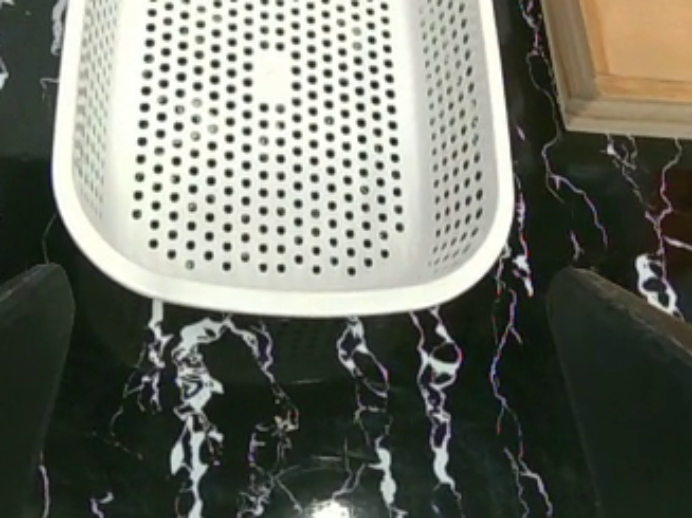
Query: Is the spot at x=301, y=506 more in the foreground than the spot at x=386, y=176?
Result: yep
Query: The spot at x=365, y=381 is how far from the camera?
Result: The spot at x=365, y=381 is at a depth of 48.6 cm.
Query: Find which of the spot at x=343, y=53 and the spot at x=257, y=516 lies farther from the camera.
Result: Of the spot at x=343, y=53 and the spot at x=257, y=516, the one with the larger depth is the spot at x=343, y=53.
Query: Find the depth of the spot at x=235, y=453.
Result: The image puts the spot at x=235, y=453 at a depth of 45.8 cm.
Query: Estimate depth: the spot at x=688, y=288.
Result: The estimated depth of the spot at x=688, y=288 from the camera is 55.5 cm.
Query: Kindly provide the distance between the spot at x=386, y=176 and the spot at x=343, y=53.
Result: The segment joining the spot at x=386, y=176 and the spot at x=343, y=53 has a length of 9.4 cm.
Query: The spot at x=257, y=516 from the spot at x=365, y=381, distance?
Result: The straight-line distance between the spot at x=257, y=516 and the spot at x=365, y=381 is 9.5 cm.
Query: How far is the spot at x=235, y=453 located from the spot at x=688, y=288?
Result: A straight line from the spot at x=235, y=453 to the spot at x=688, y=288 would be 31.4 cm long.
